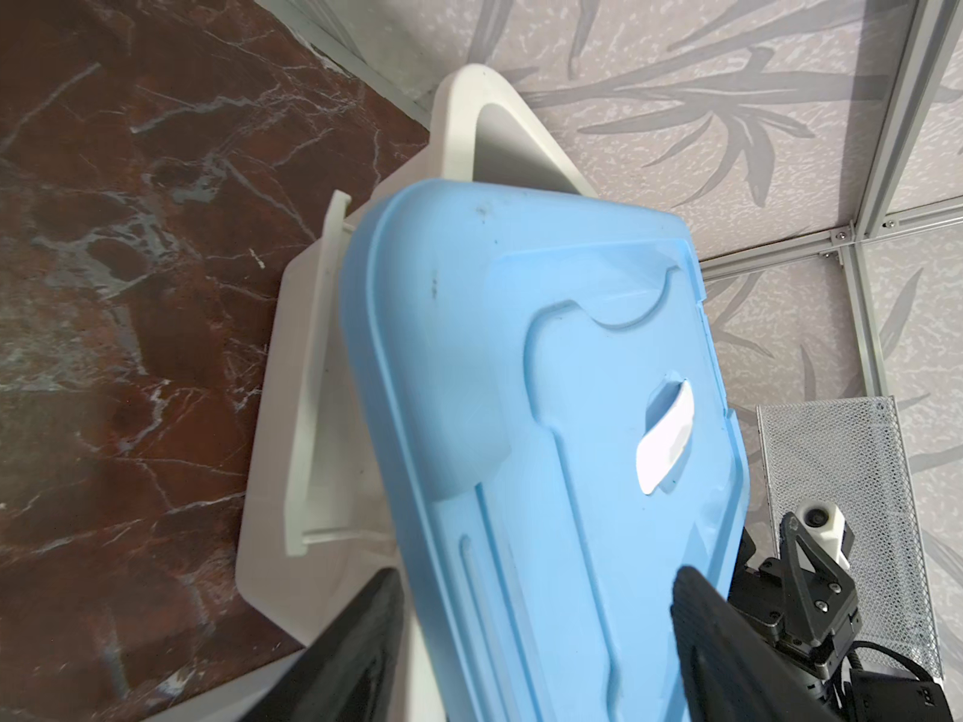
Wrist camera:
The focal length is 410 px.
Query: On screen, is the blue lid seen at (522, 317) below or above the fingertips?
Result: Above
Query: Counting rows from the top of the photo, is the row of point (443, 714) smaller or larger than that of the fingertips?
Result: Larger
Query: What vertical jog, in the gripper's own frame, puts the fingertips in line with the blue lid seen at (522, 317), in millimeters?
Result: 38 millimeters up
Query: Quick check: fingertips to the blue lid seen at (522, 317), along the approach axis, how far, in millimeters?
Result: ~68 millimeters
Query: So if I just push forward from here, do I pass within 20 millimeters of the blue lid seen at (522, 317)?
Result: No
